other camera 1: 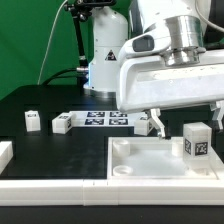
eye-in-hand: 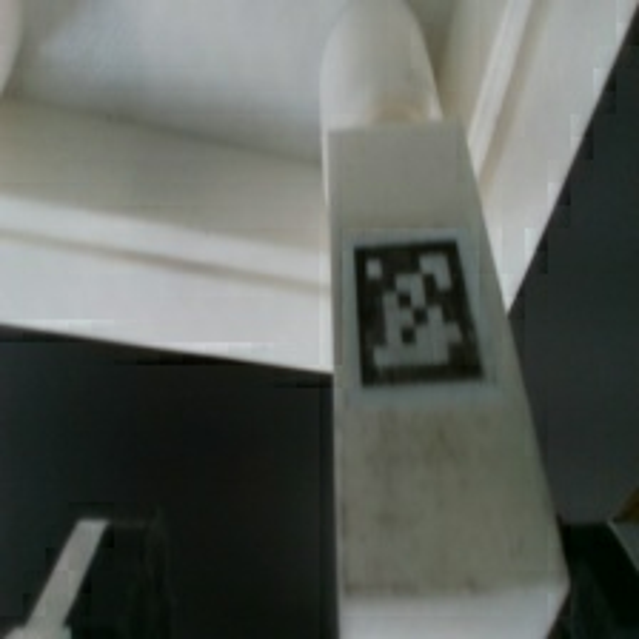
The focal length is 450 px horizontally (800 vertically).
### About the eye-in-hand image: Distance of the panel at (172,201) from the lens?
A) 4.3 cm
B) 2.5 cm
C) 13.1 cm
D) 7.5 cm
C)

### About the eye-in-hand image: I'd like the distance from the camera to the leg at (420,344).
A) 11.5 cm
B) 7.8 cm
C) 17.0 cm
B)

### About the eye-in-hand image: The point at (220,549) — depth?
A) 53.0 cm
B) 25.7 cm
B)

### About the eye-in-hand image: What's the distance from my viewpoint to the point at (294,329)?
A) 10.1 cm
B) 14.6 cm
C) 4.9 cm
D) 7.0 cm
B)

